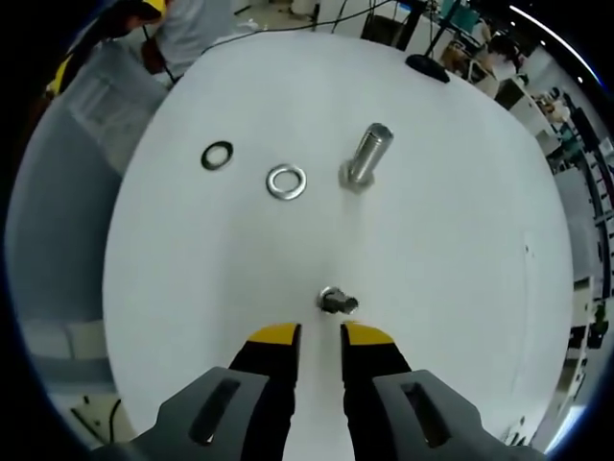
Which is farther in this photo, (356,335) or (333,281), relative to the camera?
(333,281)

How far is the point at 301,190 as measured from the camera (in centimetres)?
16.9

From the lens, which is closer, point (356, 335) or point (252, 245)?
point (356, 335)

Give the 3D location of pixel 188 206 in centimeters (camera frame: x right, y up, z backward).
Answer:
(-11.1, 2.5, -15.7)

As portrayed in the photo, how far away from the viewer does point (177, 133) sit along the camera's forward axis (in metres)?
0.176

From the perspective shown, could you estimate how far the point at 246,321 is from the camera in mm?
139

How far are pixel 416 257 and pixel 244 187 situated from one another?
165mm

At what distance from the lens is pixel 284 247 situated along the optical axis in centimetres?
15.7

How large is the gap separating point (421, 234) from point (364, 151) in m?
0.097

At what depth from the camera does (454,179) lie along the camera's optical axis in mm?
197

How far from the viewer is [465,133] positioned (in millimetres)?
230

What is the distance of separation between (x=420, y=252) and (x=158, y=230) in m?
0.242

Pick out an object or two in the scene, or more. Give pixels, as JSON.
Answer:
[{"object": "small bolt", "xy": [337, 300]}]

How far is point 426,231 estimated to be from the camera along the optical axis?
0.570 ft

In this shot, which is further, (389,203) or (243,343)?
(389,203)

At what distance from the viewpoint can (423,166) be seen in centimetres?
19.4

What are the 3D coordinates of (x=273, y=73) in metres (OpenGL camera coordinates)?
(-0.055, 0.225, -0.215)

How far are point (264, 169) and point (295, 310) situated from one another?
12.2cm
